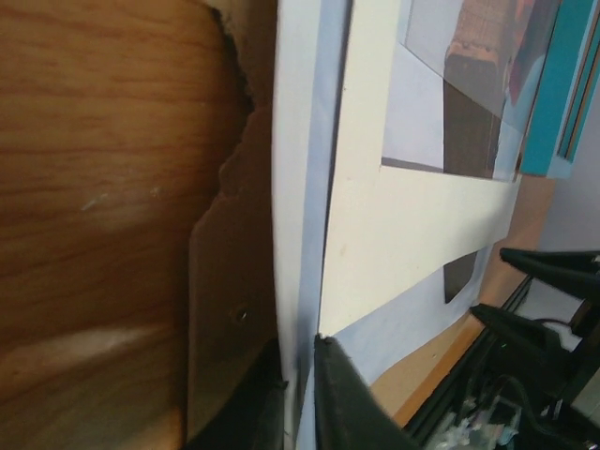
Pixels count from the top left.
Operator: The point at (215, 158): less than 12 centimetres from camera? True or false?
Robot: true
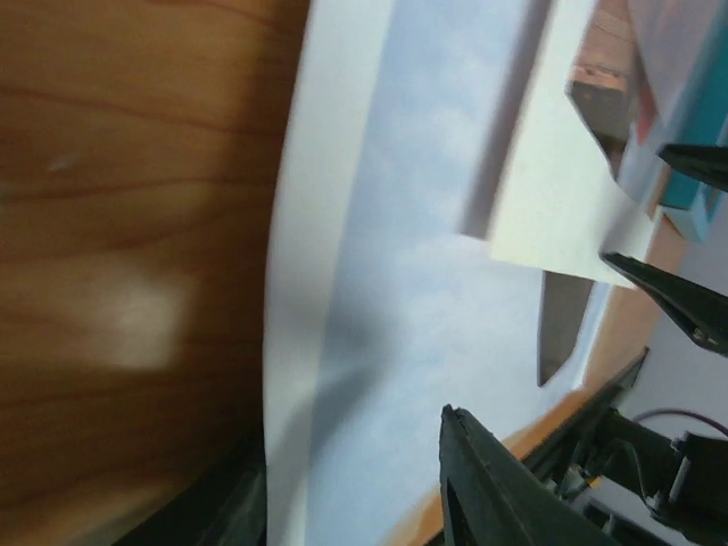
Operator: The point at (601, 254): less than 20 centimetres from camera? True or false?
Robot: false
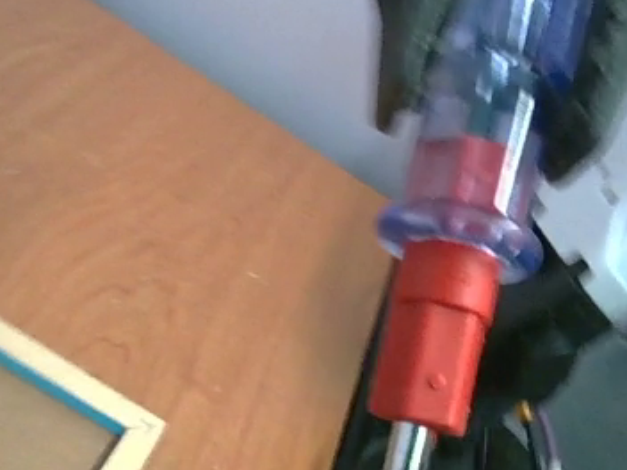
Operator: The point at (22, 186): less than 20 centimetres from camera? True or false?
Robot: false
